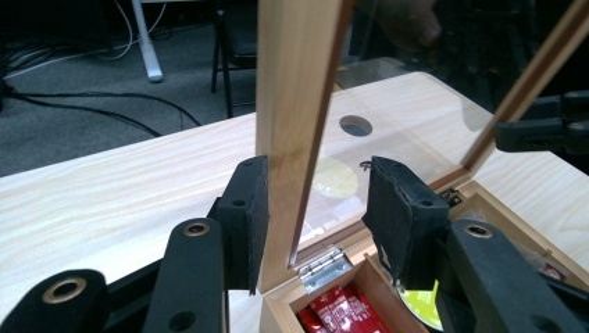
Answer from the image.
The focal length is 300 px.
[request] Please tell me the depth of point (252, 75) as seen from the camera. Answer in metres. Answer in a sentence.
[reply] Relative to the camera, point (252, 75) sits at a depth of 1.694 metres.
[request] Depth to the silver hinge @ (322, 267), please. Answer in metres. Answer in a sentence.
[reply] The silver hinge @ (322, 267) sits 0.210 metres from the camera.
[request] If I'm looking through this camera, how far away is point (163, 247), in metres? Answer in a sentence.
[reply] From the lens, point (163, 247) is about 0.283 metres away.
[request] Depth estimate for point (281, 108), please. Answer in metres. Answer in a sentence.
[reply] Point (281, 108) sits 0.104 metres from the camera.
[request] What's the camera depth reading for point (192, 231), in metres? Answer in a sentence.
[reply] Point (192, 231) appears at a camera distance of 0.069 metres.
[request] I want to know how far the silver hinge @ (322, 267) is from point (281, 108). Answer in metres. Answer in a sentence.
[reply] The estimated distance from point (281, 108) to the silver hinge @ (322, 267) is 0.141 metres.
[request] how far away is point (247, 150) from the camera in this shot
Answer in metres. Answer in a sentence.
[reply] Along the camera's viewing axis, point (247, 150) is 0.387 metres out.
[request] Say whether point (211, 293) is located less than 0.03 metres from the camera that shot this.
[reply] No.
